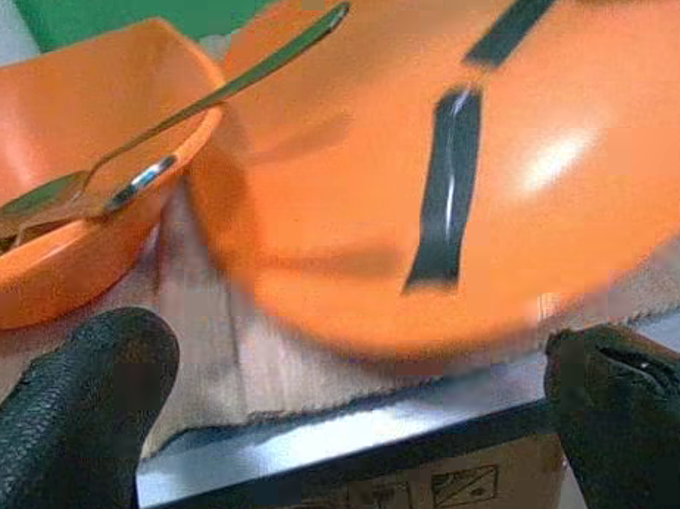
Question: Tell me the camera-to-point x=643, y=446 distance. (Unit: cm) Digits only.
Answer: 7.3

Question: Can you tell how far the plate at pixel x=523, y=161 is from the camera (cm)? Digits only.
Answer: 20.1

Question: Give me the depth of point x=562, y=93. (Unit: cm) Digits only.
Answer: 20.9

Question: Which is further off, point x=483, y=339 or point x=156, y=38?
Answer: point x=156, y=38

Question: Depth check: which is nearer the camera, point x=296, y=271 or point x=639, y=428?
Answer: point x=639, y=428

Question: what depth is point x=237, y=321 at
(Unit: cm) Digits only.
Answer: 19.6

